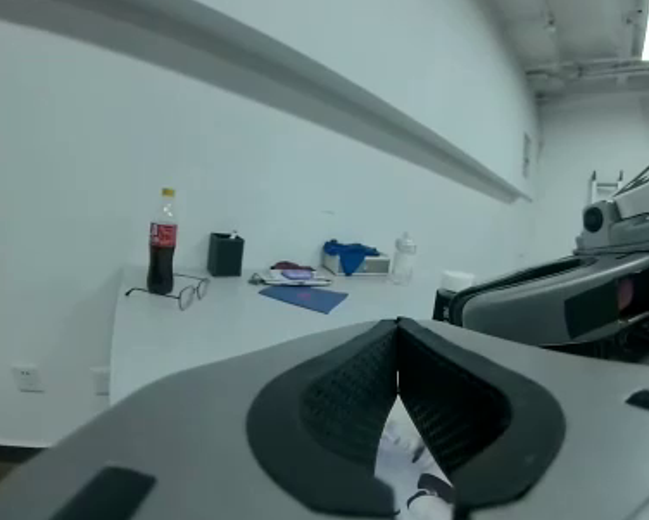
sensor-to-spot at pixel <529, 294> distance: 9.2 cm.
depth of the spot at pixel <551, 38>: 125.1 cm.
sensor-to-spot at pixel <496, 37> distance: 141.0 cm.
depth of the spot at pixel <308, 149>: 97.5 cm.
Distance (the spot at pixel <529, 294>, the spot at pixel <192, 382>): 12.8 cm.
